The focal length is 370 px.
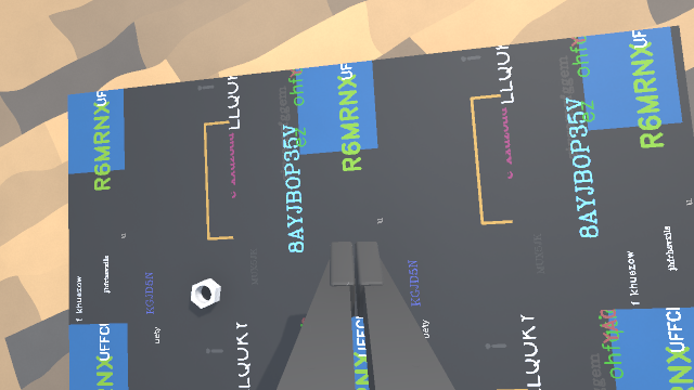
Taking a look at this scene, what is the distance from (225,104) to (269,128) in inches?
0.87

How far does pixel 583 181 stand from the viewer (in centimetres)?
13.5

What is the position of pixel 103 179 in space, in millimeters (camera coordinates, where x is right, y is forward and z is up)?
(-105, 160, 7)

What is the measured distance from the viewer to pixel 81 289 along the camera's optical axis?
158 mm

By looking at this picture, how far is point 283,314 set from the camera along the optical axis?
146 millimetres

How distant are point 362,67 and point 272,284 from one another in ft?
0.307

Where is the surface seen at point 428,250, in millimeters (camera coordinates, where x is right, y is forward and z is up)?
(31, 140, -21)

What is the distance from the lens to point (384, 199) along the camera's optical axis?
144 mm

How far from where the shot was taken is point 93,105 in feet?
0.534

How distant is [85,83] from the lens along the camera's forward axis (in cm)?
18.6

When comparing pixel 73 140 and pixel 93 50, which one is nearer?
pixel 73 140

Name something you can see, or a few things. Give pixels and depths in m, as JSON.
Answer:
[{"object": "nut", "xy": [197, 293], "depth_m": 0.148}, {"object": "book", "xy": [420, 161], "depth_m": 0.143}]

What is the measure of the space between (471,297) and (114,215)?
150 mm

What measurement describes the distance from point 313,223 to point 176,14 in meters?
0.128

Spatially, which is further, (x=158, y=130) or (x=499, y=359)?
(x=158, y=130)

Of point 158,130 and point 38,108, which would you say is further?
point 38,108

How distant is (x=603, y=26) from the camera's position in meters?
0.156

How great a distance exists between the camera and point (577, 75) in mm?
138
